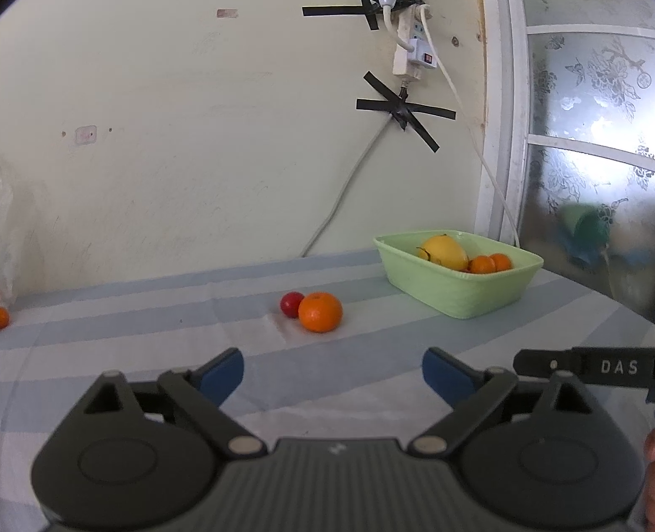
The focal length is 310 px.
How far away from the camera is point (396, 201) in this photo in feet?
1.814

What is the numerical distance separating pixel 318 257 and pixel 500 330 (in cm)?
29.8

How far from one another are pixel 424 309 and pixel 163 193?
36.4 centimetres

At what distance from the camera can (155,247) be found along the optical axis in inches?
15.69

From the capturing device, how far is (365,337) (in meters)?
0.261

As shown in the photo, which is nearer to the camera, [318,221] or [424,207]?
[318,221]

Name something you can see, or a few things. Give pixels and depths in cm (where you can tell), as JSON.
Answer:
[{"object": "pale green basket", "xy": [456, 289], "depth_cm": 27.2}, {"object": "small red fruit", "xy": [292, 303], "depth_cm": 28.4}, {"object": "orange", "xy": [321, 312], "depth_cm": 26.0}, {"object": "frosted window", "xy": [590, 138]}, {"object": "yellow fruit", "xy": [443, 253], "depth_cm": 34.0}]

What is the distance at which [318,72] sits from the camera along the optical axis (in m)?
0.413

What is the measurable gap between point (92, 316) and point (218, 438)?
0.322 m

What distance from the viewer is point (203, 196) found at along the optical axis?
0.409 metres

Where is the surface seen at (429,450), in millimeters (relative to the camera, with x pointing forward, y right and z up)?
(55, 21, -39)

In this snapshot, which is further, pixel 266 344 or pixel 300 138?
pixel 300 138

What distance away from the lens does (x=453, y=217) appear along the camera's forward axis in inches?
24.92

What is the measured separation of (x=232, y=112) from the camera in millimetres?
385

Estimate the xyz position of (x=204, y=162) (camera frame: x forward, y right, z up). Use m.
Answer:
(0.394, -0.170, 0.144)

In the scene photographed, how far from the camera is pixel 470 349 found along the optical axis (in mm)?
239

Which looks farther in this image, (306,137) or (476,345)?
(306,137)

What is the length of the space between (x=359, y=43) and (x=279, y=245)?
0.364 metres
